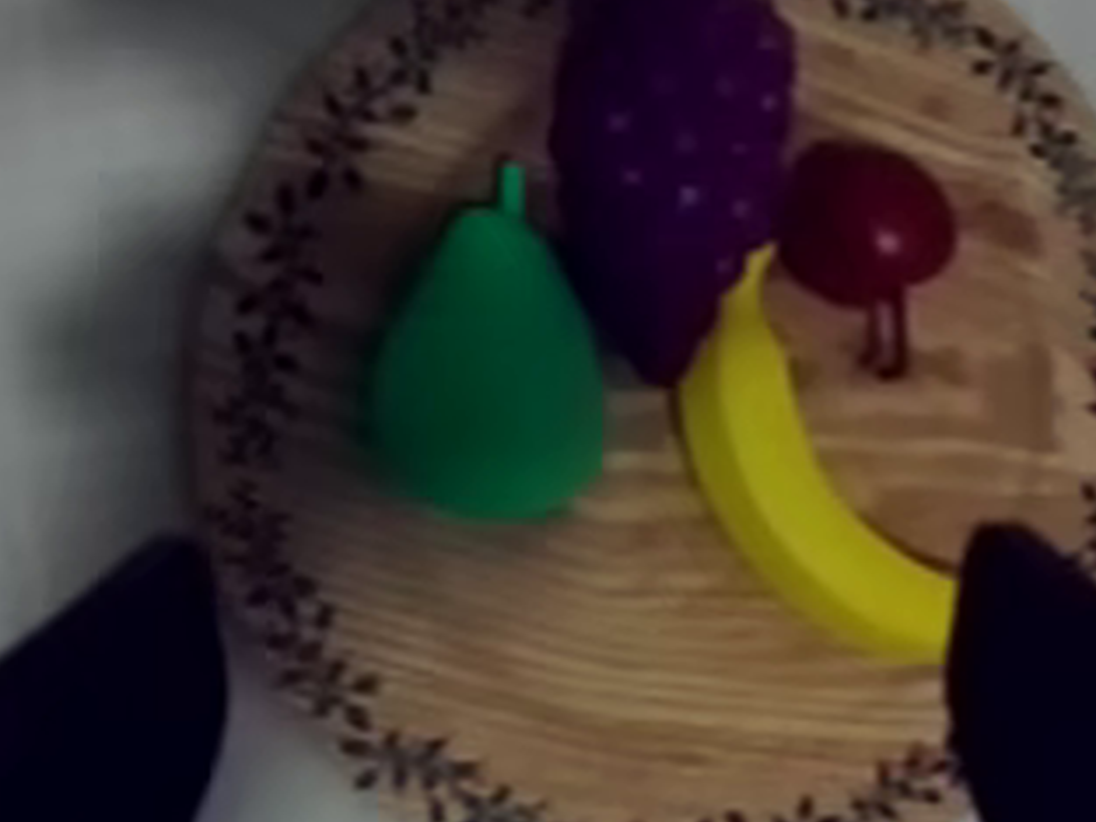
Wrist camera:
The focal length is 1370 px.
9cm of clearance, enough for the pear?
Yes.
What is the distance between the camera and the pear, in centimetres? Number only.
33
